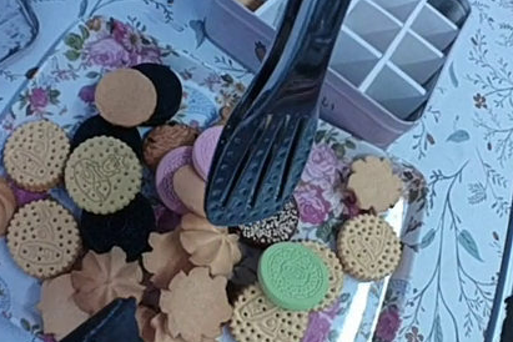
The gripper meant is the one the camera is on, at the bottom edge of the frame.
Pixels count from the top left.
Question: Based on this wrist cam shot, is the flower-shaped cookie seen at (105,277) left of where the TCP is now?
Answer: yes

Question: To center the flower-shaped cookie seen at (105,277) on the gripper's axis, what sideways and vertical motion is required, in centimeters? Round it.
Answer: left: 12 centimeters, down: 8 centimeters

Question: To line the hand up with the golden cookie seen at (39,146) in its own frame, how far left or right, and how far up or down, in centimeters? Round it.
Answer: left: 18 centimeters, down: 3 centimeters

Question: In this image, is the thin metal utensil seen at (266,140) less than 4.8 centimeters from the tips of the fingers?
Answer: no

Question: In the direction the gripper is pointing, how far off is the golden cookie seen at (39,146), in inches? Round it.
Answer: 5 inches

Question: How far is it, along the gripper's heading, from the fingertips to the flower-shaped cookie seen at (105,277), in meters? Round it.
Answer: 0.08 meters

